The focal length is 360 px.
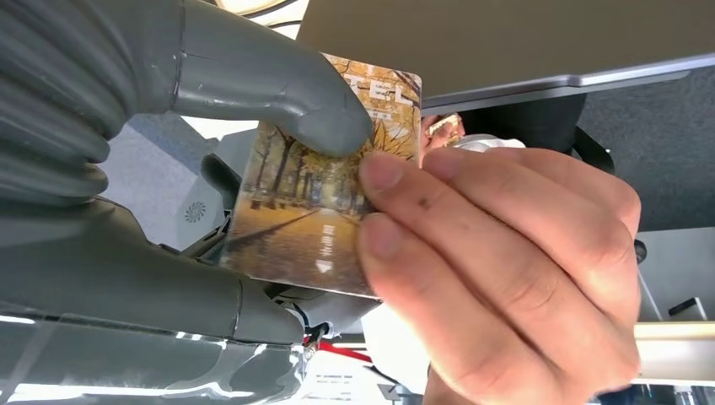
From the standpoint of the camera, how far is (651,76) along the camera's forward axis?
12.4 cm
